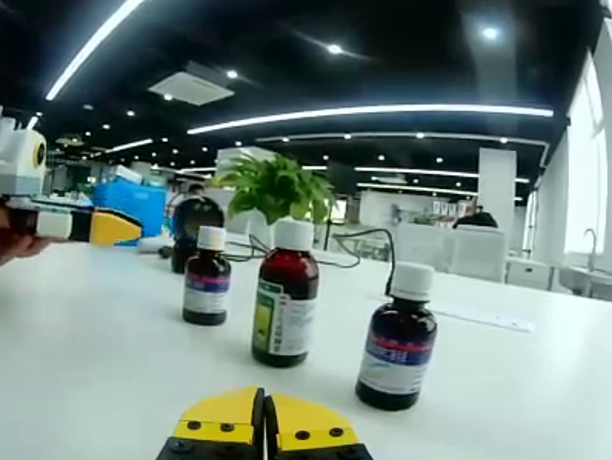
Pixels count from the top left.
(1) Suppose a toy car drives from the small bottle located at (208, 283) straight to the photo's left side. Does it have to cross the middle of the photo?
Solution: No.
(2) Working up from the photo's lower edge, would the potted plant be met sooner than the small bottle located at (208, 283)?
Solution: No.
